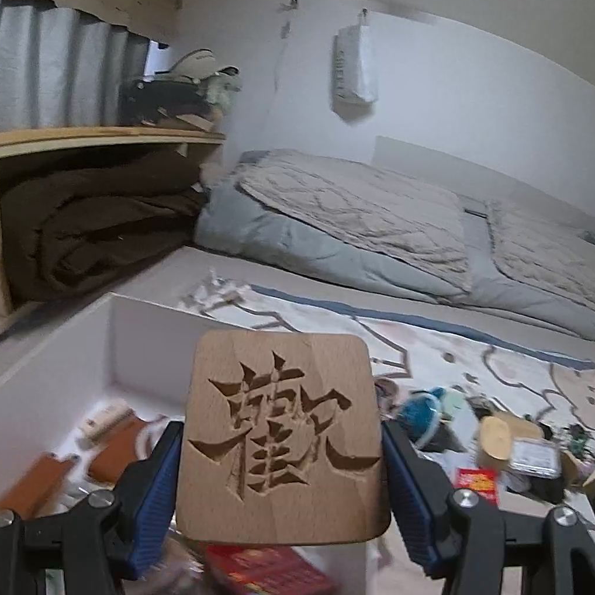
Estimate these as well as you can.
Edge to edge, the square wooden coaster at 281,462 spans 6 cm.
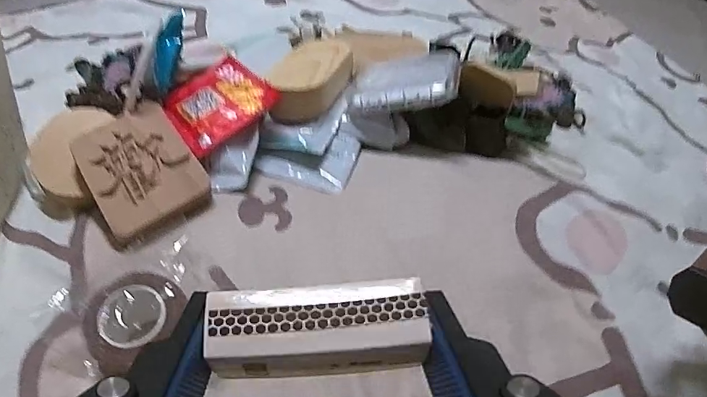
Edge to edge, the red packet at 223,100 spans 6 cm.
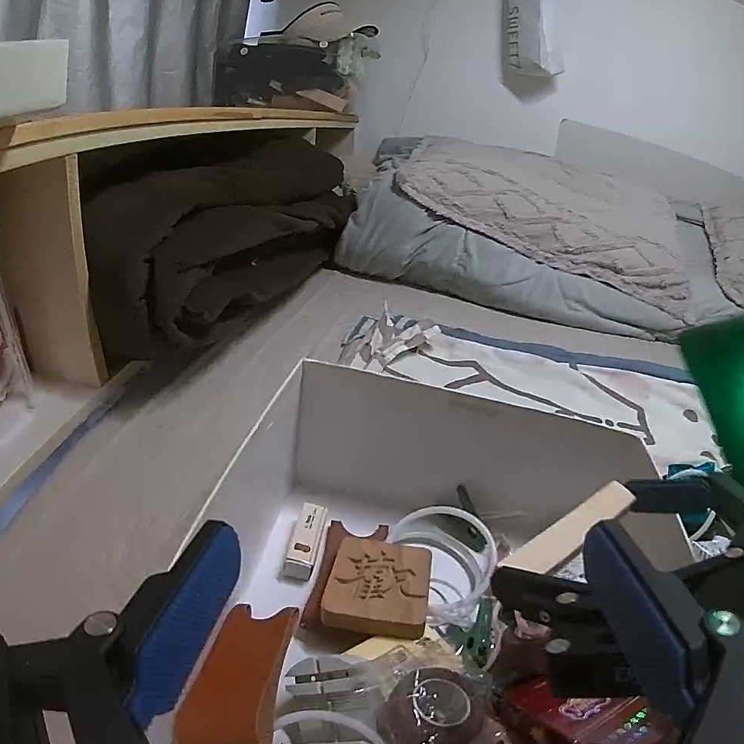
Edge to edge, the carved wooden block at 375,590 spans 6 cm.
